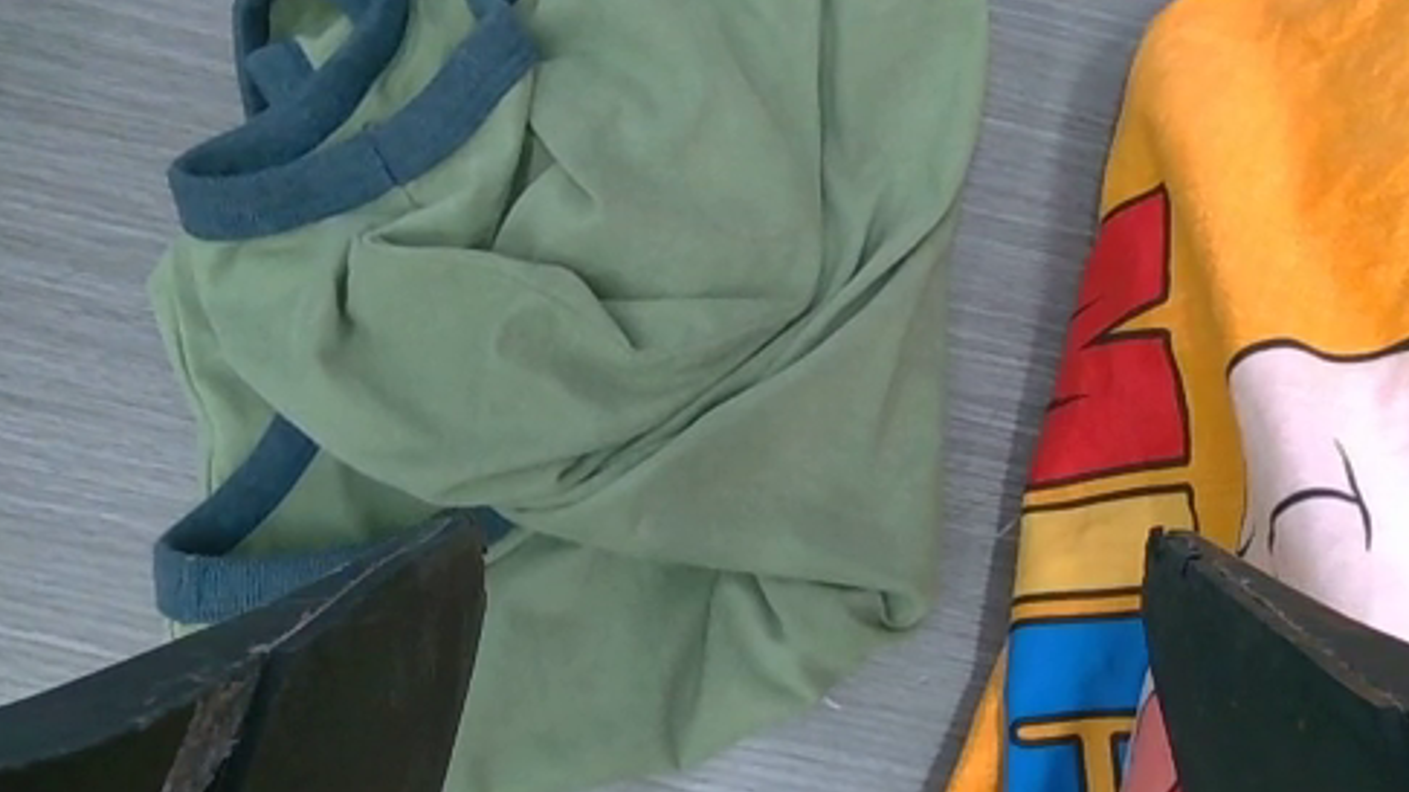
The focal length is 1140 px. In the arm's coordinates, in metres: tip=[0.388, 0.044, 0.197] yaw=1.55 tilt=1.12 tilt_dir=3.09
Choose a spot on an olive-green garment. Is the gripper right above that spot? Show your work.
Olive-green garment: at (569, 253)
Going straight down, the gripper lands at: (782, 630)
Gap right in the image ≈ -0.055 m
Gap up in the image ≈ 0.090 m
Image right, in the arm's axes = (cos(yaw), sin(yaw)) = (cos(1.55), sin(1.55)) = (0.021, 1.000)
Image up, in the arm's axes = (-sin(yaw), cos(yaw)) = (-1.000, 0.021)
Move = gap right · image right + gap up · image up = -0.055 · (0.021, 1.000) + 0.090 · (-1.000, 0.021) = (-0.091, -0.053) m
Target = tip + move = (0.388, 0.044) + (-0.091, -0.053) = (0.297, -0.009) m
Distance to move = √((-0.091)² + (-0.053)²) = 0.105 m
Lined up (within 0.02 m)? 0.105 ≥ 0.02, so no
